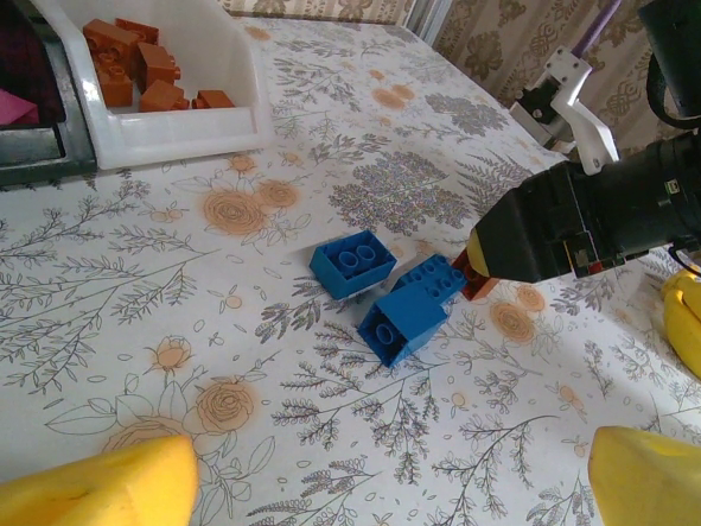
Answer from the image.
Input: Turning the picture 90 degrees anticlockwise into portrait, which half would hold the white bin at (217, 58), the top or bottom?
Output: Bottom.
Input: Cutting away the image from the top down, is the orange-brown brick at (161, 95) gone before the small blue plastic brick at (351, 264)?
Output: Yes.
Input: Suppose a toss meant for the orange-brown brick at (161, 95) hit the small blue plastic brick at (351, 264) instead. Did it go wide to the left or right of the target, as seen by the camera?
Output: Right.
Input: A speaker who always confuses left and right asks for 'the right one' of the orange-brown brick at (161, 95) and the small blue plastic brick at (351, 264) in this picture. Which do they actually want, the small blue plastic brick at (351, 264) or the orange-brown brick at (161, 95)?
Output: The orange-brown brick.
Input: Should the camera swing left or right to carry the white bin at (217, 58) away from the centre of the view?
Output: Right.
